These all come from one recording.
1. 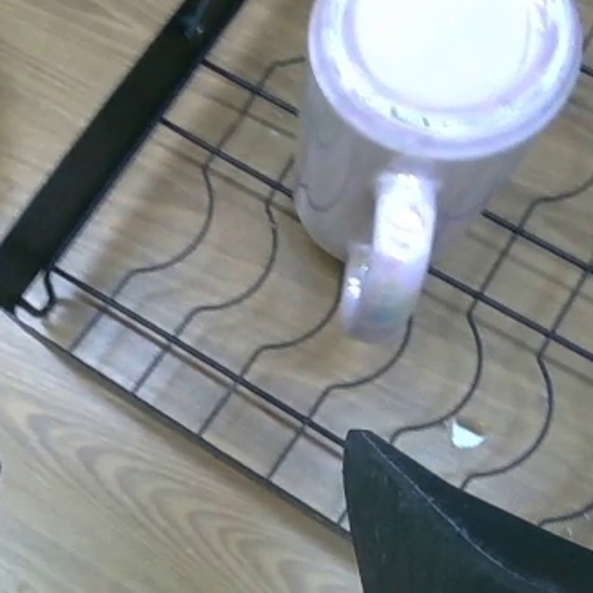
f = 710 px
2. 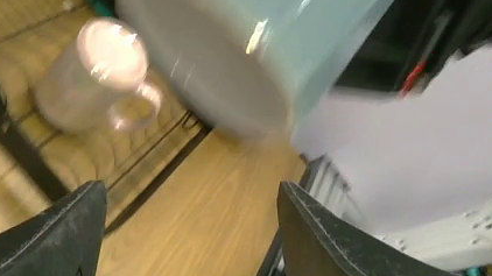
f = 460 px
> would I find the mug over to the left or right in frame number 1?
right
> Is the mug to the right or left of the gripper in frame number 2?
left
